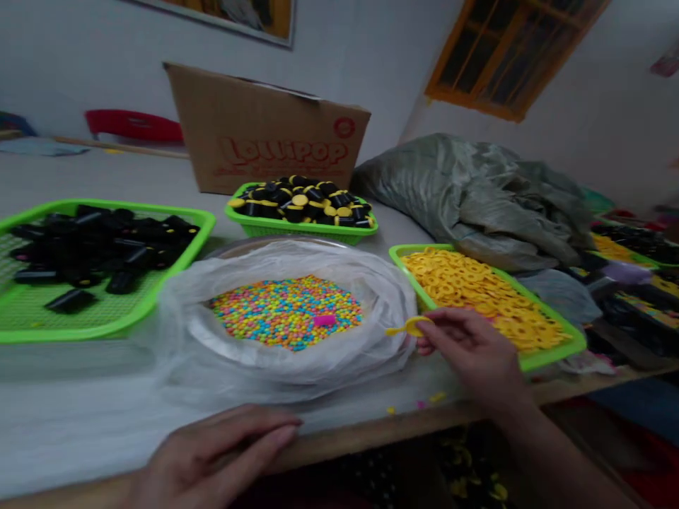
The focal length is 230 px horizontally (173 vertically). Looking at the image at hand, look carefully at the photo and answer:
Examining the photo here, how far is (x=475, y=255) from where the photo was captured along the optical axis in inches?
20.50

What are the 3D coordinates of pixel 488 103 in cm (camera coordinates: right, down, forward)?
(97.1, -130.2, 142.0)

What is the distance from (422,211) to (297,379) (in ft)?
2.196

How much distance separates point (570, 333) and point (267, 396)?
1.659 feet

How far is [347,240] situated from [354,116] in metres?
0.450

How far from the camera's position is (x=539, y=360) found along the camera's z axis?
354 millimetres

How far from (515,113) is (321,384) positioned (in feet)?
7.524

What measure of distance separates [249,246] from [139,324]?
202 millimetres

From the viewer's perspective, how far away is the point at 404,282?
0.354 m

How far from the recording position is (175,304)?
27.7 cm

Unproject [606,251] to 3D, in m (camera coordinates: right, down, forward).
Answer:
(0.989, -0.017, 0.783)

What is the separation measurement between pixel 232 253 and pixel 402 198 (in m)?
0.660

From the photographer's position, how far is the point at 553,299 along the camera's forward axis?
1.403 feet

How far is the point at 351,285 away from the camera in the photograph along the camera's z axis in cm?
39.2

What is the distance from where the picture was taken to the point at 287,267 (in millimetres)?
349

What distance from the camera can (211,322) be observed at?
28.9 centimetres

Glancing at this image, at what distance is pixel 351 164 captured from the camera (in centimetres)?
72.3

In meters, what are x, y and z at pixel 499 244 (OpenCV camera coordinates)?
(0.357, -0.029, 0.485)
